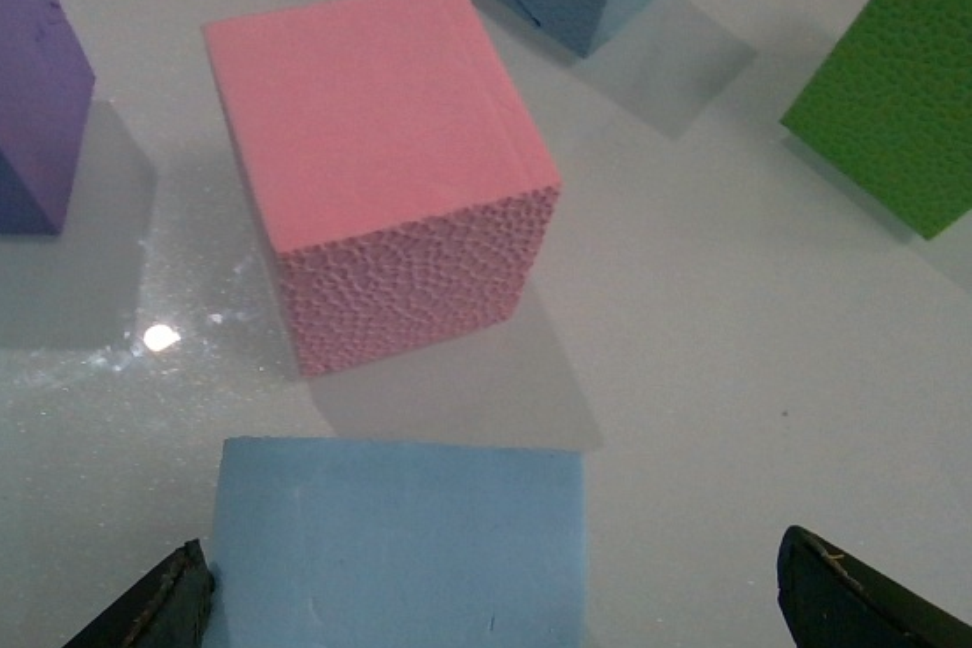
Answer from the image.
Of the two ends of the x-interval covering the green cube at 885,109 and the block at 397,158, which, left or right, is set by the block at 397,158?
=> left
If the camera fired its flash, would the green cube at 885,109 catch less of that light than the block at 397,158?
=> yes
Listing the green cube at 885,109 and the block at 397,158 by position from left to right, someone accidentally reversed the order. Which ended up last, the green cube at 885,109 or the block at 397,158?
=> the block
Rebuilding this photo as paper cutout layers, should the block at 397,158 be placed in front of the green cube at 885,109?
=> yes
